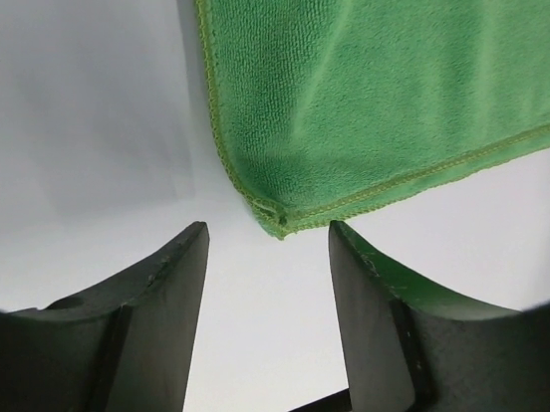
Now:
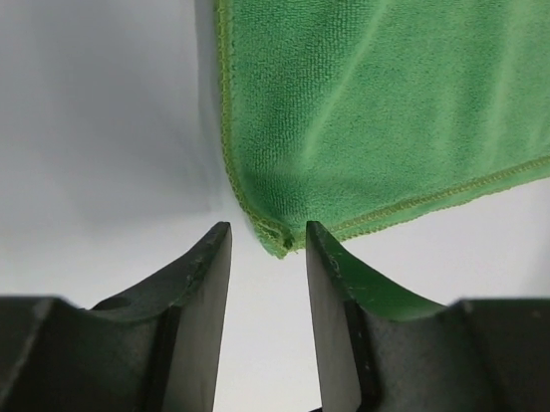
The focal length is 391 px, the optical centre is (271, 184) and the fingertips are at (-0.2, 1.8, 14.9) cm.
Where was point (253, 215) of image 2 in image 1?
[247, 195]
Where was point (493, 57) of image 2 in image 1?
[472, 28]
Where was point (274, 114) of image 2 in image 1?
[260, 98]
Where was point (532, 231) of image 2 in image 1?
[538, 204]
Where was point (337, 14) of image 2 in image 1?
out of view
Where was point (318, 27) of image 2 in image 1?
[293, 11]
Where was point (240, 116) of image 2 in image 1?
[227, 102]
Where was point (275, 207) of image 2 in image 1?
[269, 188]
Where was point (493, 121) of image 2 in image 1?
[481, 93]
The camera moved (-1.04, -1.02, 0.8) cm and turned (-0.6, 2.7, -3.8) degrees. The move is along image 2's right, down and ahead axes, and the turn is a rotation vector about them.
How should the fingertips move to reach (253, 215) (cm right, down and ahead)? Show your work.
Same point in image 1: (247, 195)
Lens distortion: small
Without the rotation = (247, 195) rotated by (0.6, -2.7, 3.8) degrees = (228, 189)
Parallax in y = 189 - 215 = -26 px
Pixels from centre = 189 - 184 = 5 px
Depth = (focal length · move down - pixels from centre · move ahead) / parallax = (391 · (-1.02) - 5 · 0.8) / (-26) = (-398.82 - 4) / (-26) = -402.82 / (-26) = 15.5 cm
Right of the camera = (x - centre x) · depth / focal length = (253 - 271) · 15.5 / 391 = -0.7 cm
Down from the camera = (y - centre y) · depth / focal length = (215 - 184) · 15.5 / 391 = 1.2 cm
Offset = (right, down, depth) - fingertips = (-0.7, 1.2, 15.5) - (-0.2, 1.8, 14.9) = (-0.5, -0.6, 0.6) cm
Is that point where the fingertips would close? maybe
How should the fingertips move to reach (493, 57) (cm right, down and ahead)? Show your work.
Same point in image 1: (472, 28)
Lens distortion: small
Without the rotation = (472, 28) rotated by (0.6, -2.7, 3.8) degrees = (460, 40)
Parallax in x = 460 - 493 = -33 px
Pixels from centre = 460 - 271 = 189 px
Depth = (focal length · move right - pixels from centre · move ahead) / parallax = (391 · (-1.04) - 189 · 0.8) / (-33) = (-406.64 - 151.2) / (-33) = -557.84 / (-33) = 16.9 cm
Right of the camera ≈ 9.7 cm
Down from the camera ≈ -5.6 cm
Offset = (right, down, depth) - fingertips = (9.7, -5.6, 16.9) - (-0.2, 1.8, 14.9) = (9.9, -7.4, 2.0) cm
Is that point where the fingertips would close? no
